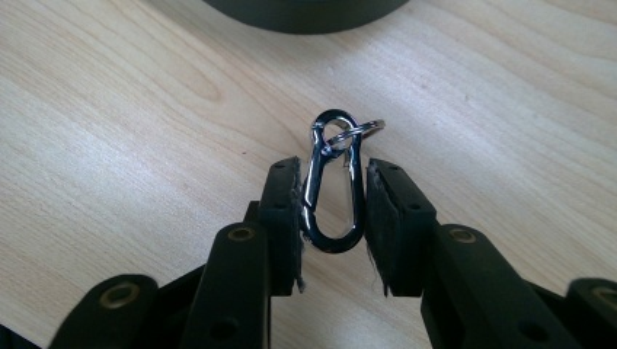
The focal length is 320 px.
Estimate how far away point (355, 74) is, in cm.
13.9
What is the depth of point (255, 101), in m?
0.138
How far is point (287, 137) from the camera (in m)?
0.139
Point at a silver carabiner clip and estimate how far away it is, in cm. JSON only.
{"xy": [328, 149], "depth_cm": 10.6}
